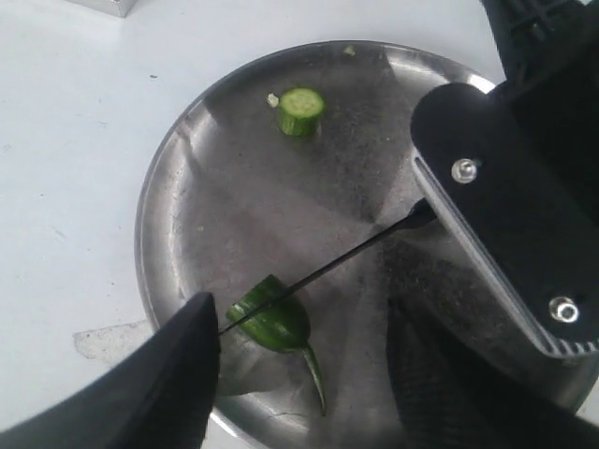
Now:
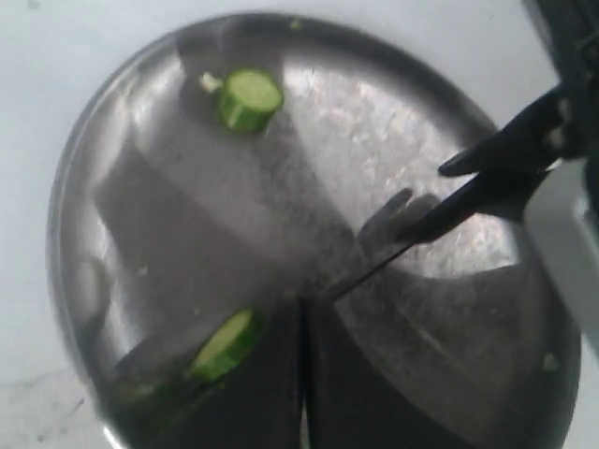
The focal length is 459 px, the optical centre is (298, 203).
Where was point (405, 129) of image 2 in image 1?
hidden
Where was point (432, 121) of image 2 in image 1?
hidden
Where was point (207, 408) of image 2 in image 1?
on the gripper
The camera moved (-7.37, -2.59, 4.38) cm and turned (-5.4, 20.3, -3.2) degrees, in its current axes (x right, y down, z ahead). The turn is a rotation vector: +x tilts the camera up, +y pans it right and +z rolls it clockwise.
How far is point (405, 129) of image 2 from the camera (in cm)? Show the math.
Match in image 1: hidden, so can't triangulate
Estimated depth ≈ 26.9 cm
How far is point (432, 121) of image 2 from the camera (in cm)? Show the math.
Match in image 1: hidden, so can't triangulate
Estimated depth ≈ 28.3 cm
